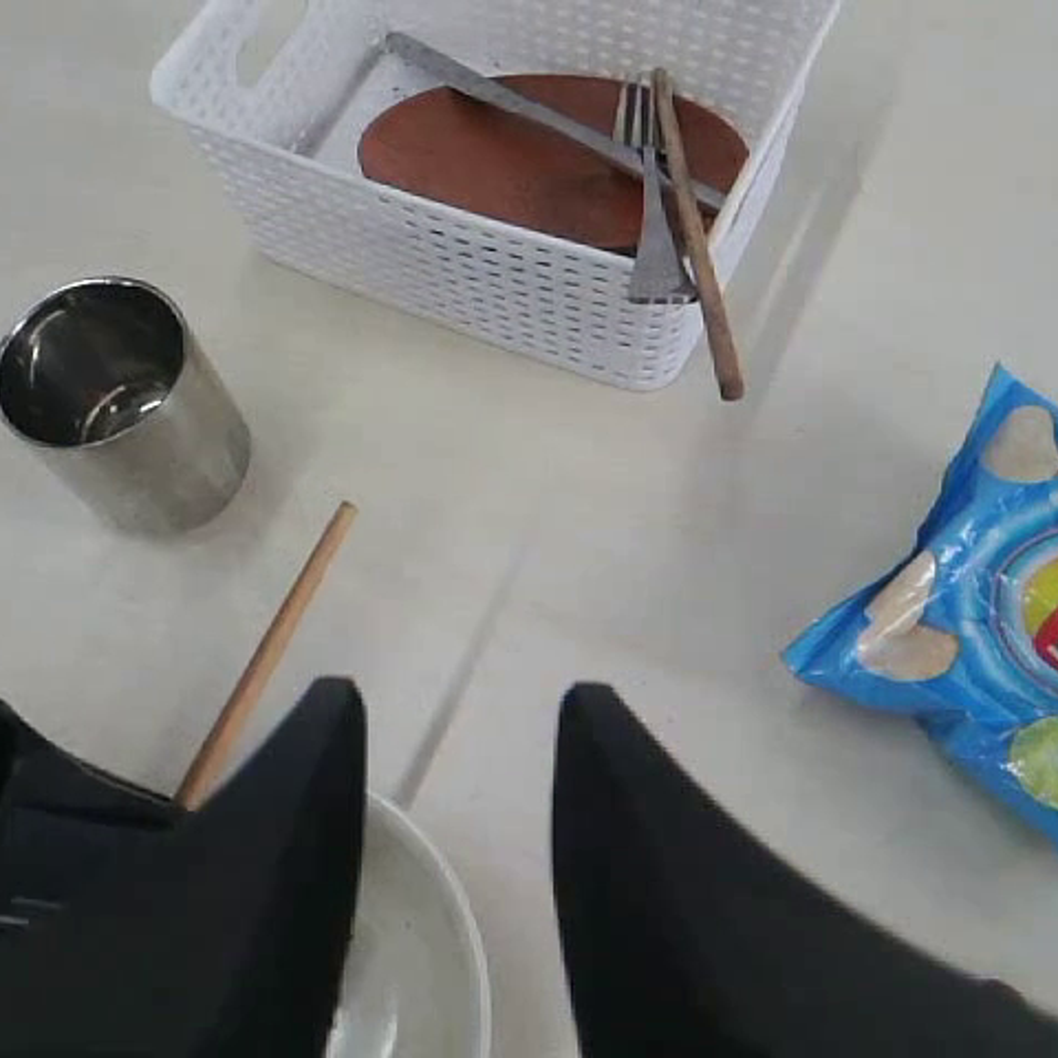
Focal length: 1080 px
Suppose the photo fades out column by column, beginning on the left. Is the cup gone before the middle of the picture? Yes
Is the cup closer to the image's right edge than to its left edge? No
